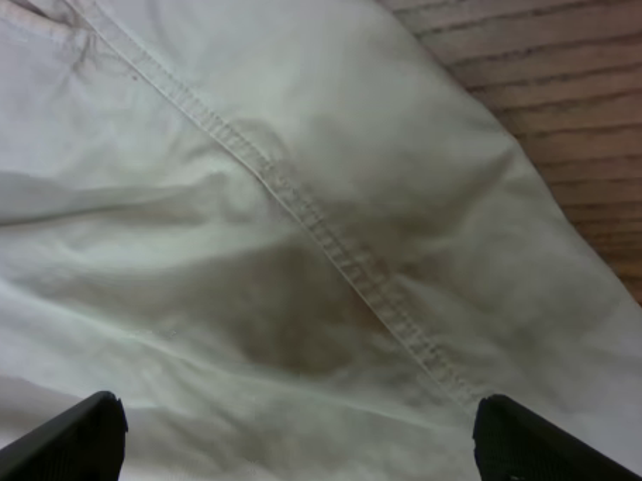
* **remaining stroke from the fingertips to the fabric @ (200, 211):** 11.4 cm
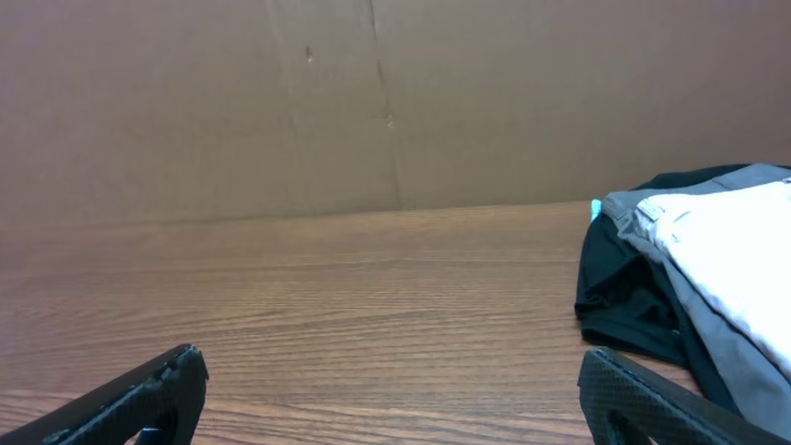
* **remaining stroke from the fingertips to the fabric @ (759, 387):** 11.0 cm
